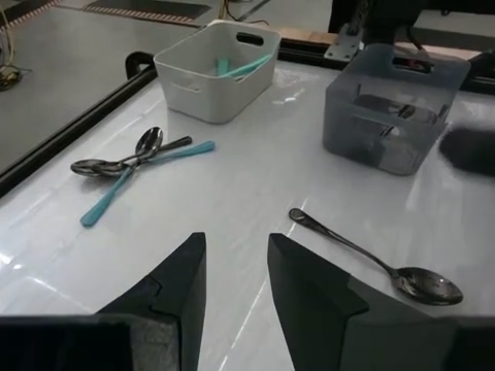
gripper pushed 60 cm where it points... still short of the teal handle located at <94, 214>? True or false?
False

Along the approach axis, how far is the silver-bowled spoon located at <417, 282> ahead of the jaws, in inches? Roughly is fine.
6 in

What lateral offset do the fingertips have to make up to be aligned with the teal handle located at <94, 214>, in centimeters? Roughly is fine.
Left 15 cm

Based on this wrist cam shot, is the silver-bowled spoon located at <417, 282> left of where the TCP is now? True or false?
False

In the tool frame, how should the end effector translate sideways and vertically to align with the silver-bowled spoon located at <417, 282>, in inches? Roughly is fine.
Right 7 in, down 5 in

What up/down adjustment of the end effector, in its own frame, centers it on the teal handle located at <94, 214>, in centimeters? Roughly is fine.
Down 11 cm

